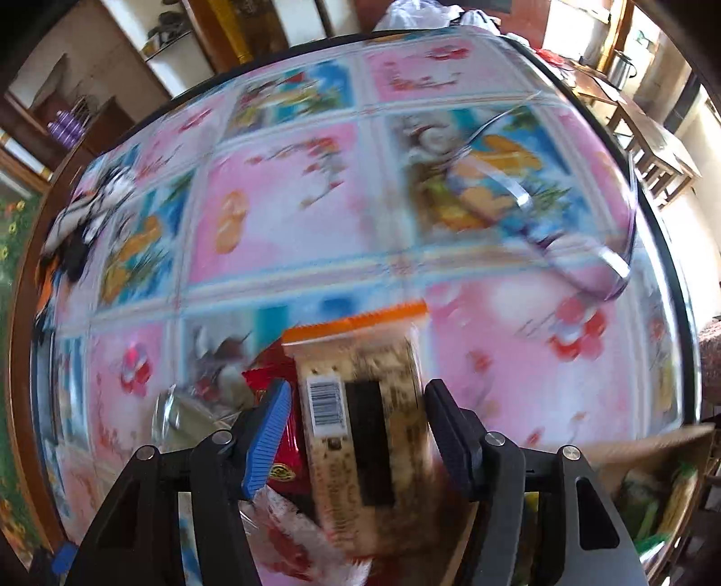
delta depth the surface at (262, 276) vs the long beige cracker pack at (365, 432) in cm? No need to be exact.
About 5 cm.
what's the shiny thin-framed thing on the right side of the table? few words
a pair of glasses
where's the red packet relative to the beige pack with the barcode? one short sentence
The red packet is right next to the beige pack, on its left.
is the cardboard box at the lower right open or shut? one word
Open
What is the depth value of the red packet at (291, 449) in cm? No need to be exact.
About 11 cm.
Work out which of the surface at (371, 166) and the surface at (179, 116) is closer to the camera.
The surface at (371, 166).
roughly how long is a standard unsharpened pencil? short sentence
A standard new pencil is about 19 cm long.
